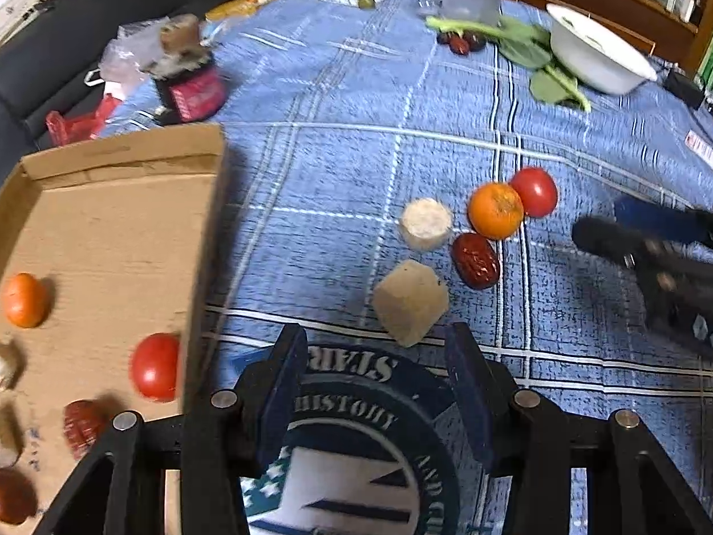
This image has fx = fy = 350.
what depth is the tomato at
A rough figure will do.
Answer:
approximately 12 centimeters
How wide is the red date from the gripper's point of view? A rough figure will do.
Answer:
approximately 2 centimeters
Based on this photo, what's the distance between the red date at (475,260) and the tomato at (156,367)? A rough figure will do.
Answer:
approximately 16 centimeters
Give me a length estimate for the red date. A rough figure will do.
Answer:
approximately 3 centimeters
Identify whichever of the cardboard tray and the red date lies farther from the camera.
Answer:
the cardboard tray
